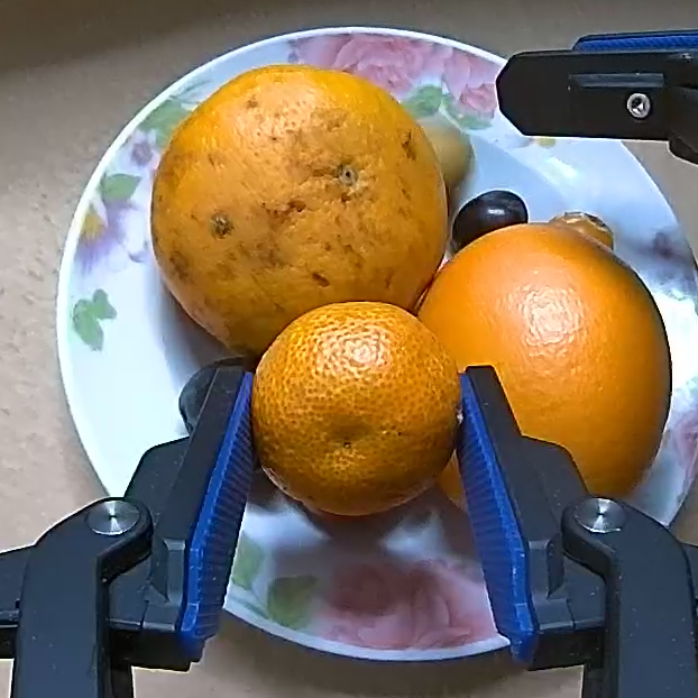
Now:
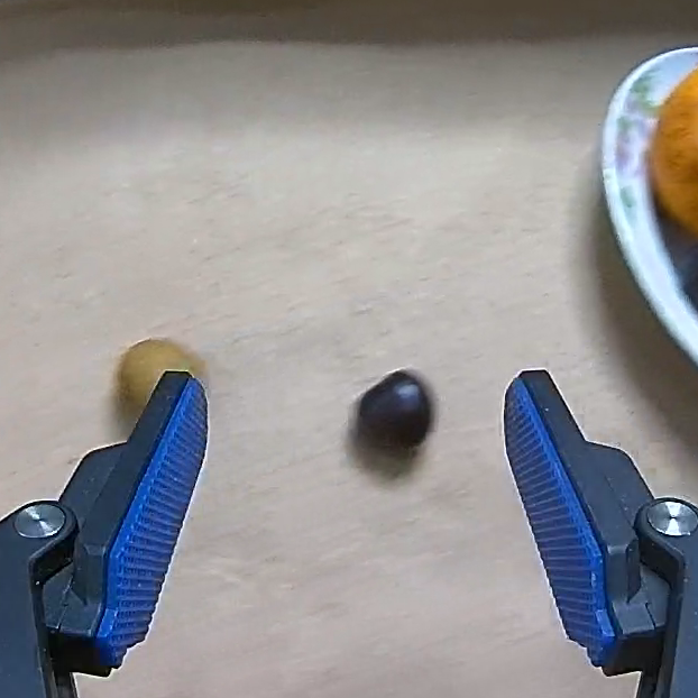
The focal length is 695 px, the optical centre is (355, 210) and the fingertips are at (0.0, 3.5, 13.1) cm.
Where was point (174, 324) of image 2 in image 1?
out of view
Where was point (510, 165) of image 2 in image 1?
[0, 255]
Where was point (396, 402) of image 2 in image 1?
out of view
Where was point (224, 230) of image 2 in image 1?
out of view
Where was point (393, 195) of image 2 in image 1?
out of view
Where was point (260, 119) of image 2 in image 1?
out of view
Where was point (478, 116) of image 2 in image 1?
out of view
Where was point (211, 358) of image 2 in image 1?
out of view
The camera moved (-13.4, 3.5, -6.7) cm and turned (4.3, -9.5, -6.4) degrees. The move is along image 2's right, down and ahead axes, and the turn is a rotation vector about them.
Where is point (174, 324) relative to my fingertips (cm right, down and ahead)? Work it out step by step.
In image 1: out of view, so can't triangulate
Depth by eye ~ 21.4 cm
Right of the camera ~ -5.8 cm
Down from the camera ~ 3.7 cm
Offset = (right, down, depth) - fingertips = (-5.8, 3.7, 21.4) - (0.0, 3.5, 13.1) = (-5.8, 0.2, 8.3) cm
Between the fingers? no
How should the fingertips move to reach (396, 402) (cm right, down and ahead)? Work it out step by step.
In image 1: out of view, so can't triangulate
Depth by eye ~ 19.3 cm
Right of the camera ~ 1.2 cm
Down from the camera ~ 5.5 cm
Offset = (right, down, depth) - fingertips = (1.2, 5.5, 19.3) - (0.0, 3.5, 13.1) = (1.2, 2.0, 6.2) cm
Between the fingers? no
